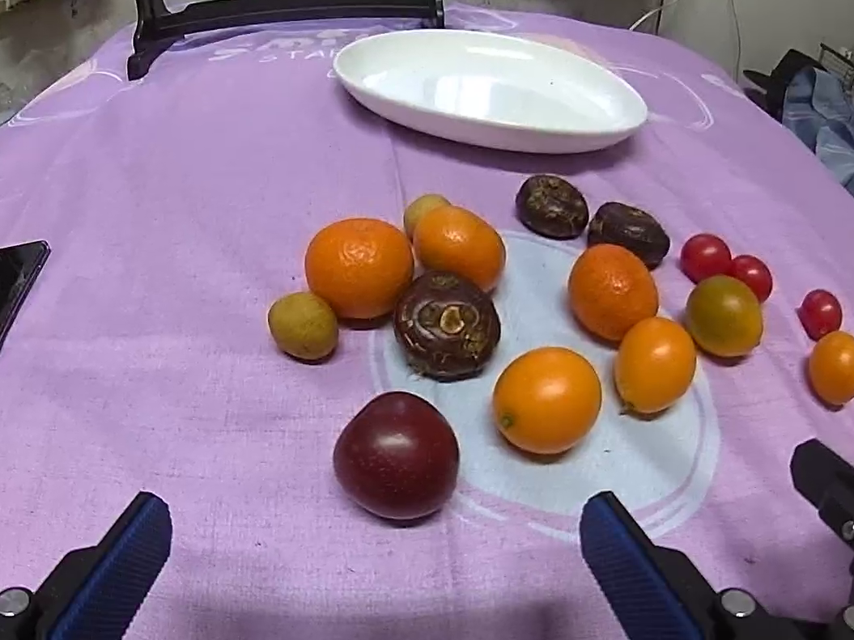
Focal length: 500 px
The estimated width of the dark red round fruit at column 396, row 456 is 1.5 inches.
In camera coordinates, the dark red round fruit at column 396, row 456 has a depth of 5.6 inches.
The Euclidean distance from the white oval plate at column 472, row 87 to the dark red round fruit at column 396, row 456 measures 14.4 inches.
The real-world distance between the cherry tomato at column 706, row 256 and the small orange fruit at column 549, row 391 is approximately 6.2 inches.
